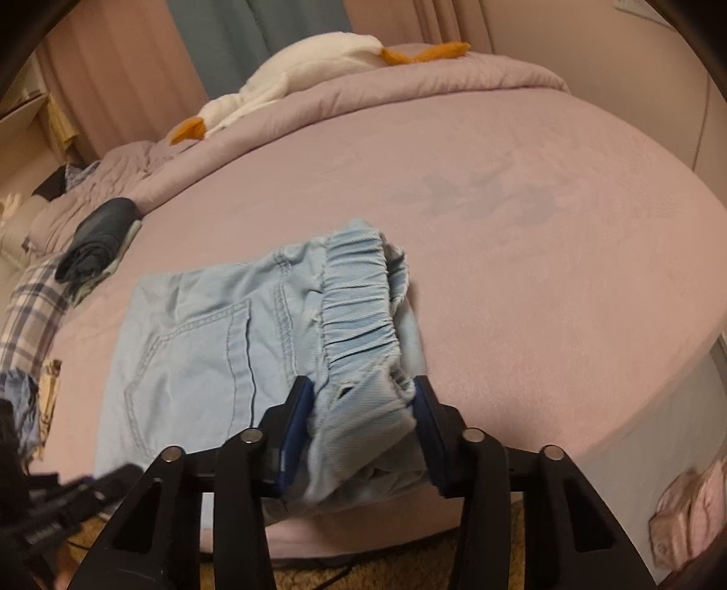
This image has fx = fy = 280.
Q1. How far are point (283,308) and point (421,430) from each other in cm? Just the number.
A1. 10.8

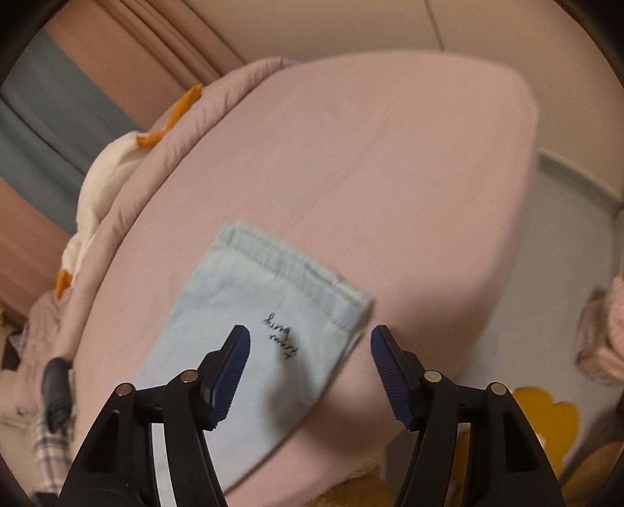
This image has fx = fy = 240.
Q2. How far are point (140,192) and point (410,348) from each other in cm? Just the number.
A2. 70.4

